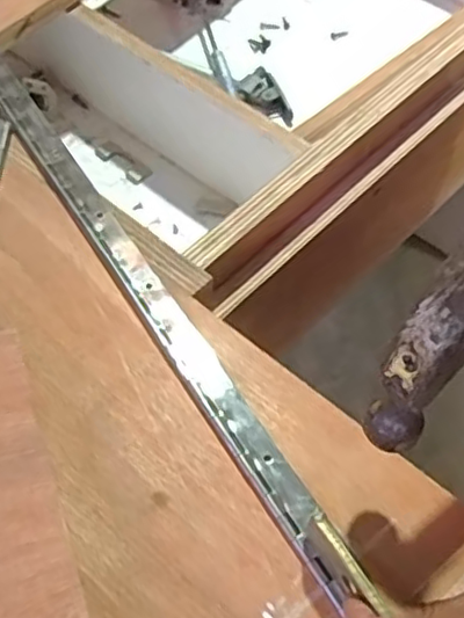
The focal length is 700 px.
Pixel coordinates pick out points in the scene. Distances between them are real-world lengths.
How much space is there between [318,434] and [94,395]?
4.81 inches

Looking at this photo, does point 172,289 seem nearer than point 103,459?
No

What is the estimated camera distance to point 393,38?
2.860 feet

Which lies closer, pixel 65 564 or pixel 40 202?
pixel 65 564

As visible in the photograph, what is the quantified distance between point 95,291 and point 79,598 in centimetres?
18.5

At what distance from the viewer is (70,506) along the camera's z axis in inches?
13.14

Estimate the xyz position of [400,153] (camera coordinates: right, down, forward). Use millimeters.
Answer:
(129, -116, 558)

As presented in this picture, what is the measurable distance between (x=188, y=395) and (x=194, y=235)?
0.32 meters

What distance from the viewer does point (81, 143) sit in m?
0.75

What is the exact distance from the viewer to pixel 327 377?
131.6 cm

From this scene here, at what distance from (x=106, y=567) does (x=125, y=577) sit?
0.01 meters

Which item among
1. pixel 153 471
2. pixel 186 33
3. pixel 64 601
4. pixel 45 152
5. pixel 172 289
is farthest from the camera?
pixel 186 33

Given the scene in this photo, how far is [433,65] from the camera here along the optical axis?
577 millimetres

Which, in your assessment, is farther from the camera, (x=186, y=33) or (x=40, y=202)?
(x=186, y=33)

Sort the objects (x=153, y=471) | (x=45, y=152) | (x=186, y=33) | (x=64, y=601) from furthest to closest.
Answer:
(x=186, y=33)
(x=45, y=152)
(x=153, y=471)
(x=64, y=601)

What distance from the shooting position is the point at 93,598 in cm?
30.8

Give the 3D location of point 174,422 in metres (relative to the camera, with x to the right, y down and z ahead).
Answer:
(-0.031, 0.062, 0.365)

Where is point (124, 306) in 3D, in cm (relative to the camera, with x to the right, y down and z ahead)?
(-6.3, 0.0, 40.8)

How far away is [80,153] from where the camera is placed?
0.74m

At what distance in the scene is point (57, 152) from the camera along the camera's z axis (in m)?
0.47

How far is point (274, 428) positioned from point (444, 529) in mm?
98

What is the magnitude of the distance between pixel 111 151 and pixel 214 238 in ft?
1.04

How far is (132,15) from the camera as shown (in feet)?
2.95
